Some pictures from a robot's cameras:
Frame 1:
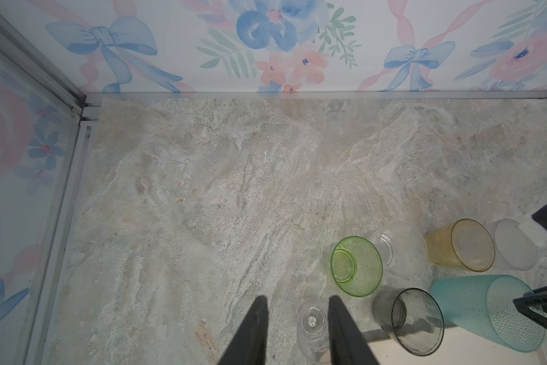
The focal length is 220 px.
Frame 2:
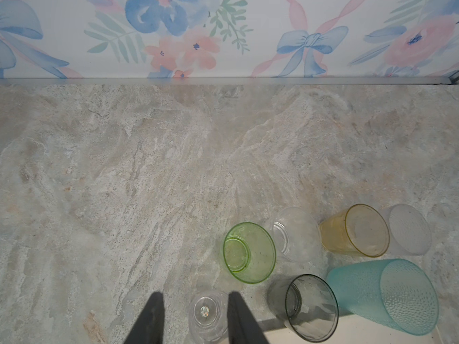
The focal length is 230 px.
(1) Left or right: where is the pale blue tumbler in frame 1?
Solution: Right.
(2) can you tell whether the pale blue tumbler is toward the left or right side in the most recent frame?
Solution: Right.
